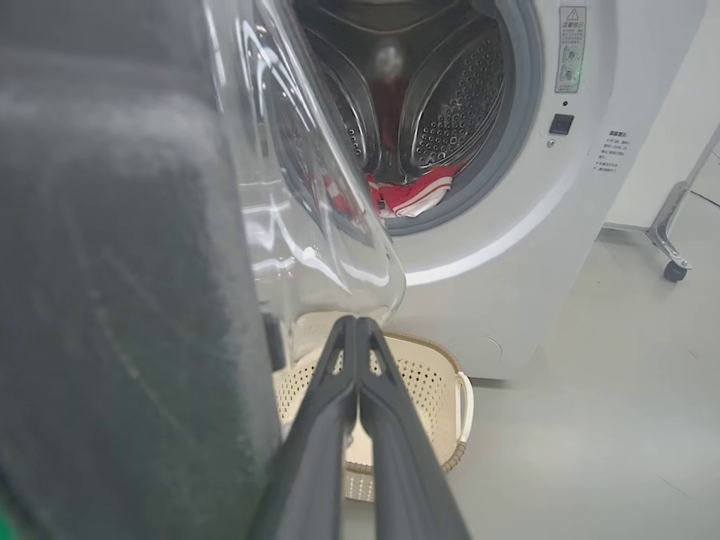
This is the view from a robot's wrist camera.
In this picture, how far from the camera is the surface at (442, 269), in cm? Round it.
Around 50 cm
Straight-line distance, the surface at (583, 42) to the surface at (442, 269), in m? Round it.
Around 0.28 m
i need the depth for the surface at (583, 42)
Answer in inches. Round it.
Around 13 in
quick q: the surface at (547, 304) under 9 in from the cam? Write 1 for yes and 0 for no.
0
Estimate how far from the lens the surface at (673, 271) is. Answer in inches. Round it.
Around 39 in
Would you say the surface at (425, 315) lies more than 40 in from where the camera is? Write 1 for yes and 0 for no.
0
